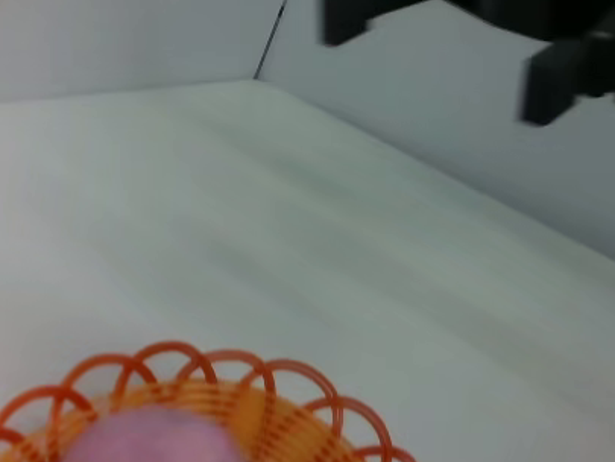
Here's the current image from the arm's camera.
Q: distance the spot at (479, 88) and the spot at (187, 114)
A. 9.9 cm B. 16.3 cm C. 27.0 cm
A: C.
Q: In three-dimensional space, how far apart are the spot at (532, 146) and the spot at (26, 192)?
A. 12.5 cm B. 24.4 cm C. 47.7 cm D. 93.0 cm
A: C.
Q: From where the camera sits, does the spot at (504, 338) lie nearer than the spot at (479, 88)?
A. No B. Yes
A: B.
